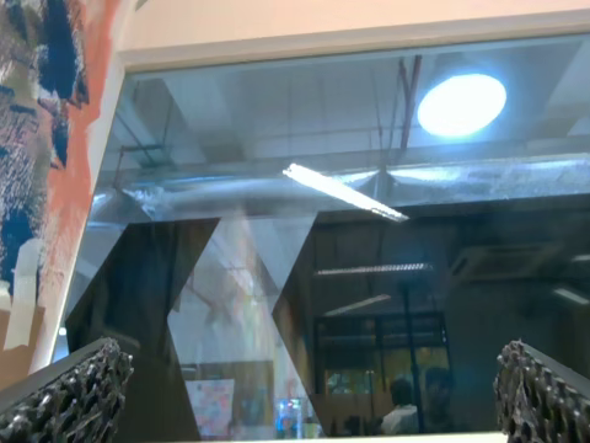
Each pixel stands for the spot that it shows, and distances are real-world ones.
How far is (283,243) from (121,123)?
559 millimetres

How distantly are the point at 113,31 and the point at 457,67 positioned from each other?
2.984 ft

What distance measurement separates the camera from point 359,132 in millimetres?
996

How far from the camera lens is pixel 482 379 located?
0.67m

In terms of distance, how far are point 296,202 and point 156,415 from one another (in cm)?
49.7

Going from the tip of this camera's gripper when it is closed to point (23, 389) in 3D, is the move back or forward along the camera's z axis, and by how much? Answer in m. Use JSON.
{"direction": "back", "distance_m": 0.026}

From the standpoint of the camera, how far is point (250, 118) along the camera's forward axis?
104.8cm

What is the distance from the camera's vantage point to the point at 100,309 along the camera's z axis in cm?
81.3

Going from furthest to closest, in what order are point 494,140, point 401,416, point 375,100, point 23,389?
point 375,100 > point 494,140 > point 401,416 > point 23,389

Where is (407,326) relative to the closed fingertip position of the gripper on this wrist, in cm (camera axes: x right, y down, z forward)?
(20.7, 16.2, 63.9)

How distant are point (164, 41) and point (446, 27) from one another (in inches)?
30.10

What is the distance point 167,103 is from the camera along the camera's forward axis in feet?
3.57

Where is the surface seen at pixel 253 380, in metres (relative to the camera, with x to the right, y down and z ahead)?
(-0.072, 0.282, 0.710)

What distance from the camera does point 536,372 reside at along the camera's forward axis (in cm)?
7.7

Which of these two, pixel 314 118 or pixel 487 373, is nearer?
pixel 487 373

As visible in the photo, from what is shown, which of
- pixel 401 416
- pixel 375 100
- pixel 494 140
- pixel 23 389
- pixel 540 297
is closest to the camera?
pixel 23 389

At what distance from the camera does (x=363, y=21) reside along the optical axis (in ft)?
3.49

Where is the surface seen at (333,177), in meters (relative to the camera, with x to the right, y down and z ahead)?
(0.092, -0.102, 0.937)

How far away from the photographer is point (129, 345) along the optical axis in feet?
2.53

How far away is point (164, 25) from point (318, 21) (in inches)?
17.12

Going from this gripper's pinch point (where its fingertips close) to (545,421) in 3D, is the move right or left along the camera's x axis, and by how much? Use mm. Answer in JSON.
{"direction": "right", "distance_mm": 46}

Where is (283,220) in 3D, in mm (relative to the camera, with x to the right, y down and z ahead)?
(-24, -1, 889)

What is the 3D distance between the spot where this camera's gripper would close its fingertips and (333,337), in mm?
672

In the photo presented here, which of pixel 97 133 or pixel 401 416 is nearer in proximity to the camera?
pixel 401 416

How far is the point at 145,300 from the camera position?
2.677ft

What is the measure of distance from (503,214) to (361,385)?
473 millimetres

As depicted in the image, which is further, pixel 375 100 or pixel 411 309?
pixel 375 100
